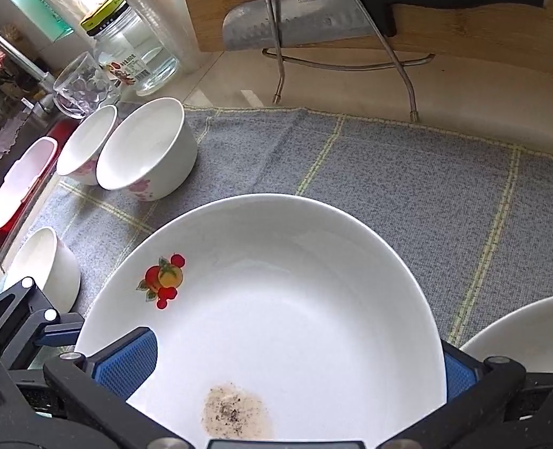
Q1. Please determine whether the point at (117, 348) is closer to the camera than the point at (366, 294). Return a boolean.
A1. True

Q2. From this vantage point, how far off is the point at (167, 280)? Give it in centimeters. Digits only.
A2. 17.8

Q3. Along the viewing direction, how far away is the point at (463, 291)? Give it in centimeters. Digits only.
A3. 20.6

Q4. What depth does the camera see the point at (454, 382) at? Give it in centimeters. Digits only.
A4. 9.4

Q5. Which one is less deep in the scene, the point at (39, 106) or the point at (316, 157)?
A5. point at (316, 157)

